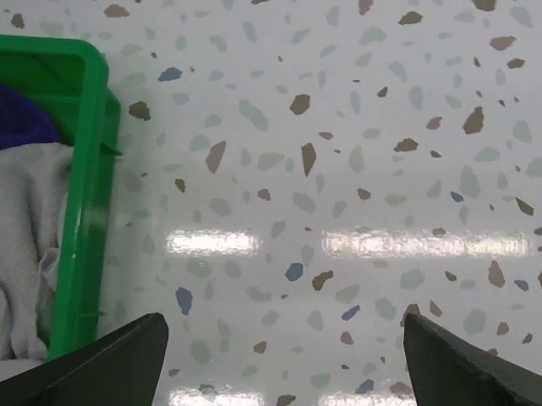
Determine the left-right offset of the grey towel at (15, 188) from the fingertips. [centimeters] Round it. 20 cm to the left
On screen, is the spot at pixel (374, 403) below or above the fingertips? below
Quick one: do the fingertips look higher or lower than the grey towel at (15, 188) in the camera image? lower
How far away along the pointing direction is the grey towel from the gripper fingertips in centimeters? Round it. 15 cm
